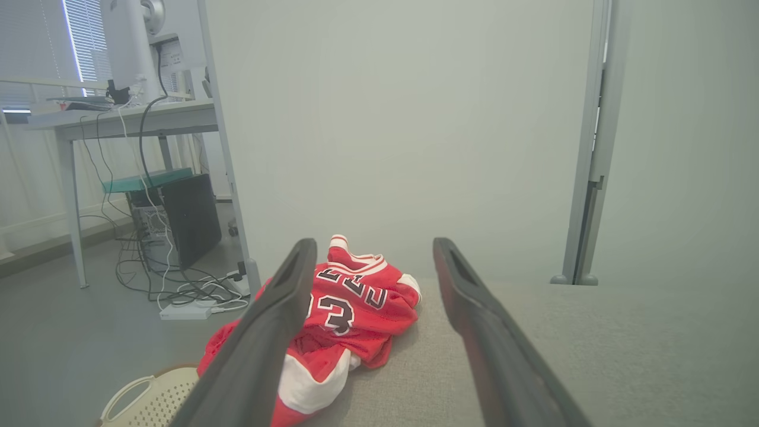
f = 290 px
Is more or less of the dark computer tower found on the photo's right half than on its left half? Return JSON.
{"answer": "less"}

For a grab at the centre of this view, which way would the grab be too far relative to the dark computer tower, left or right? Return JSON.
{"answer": "right"}

